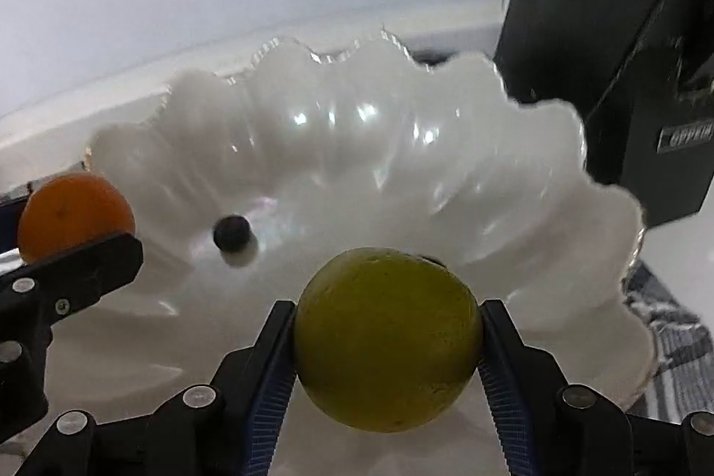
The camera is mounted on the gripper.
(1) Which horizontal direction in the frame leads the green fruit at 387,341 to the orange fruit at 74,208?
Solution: left
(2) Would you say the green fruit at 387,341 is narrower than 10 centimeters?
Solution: yes
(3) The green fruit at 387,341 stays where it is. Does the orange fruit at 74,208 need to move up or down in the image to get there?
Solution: down
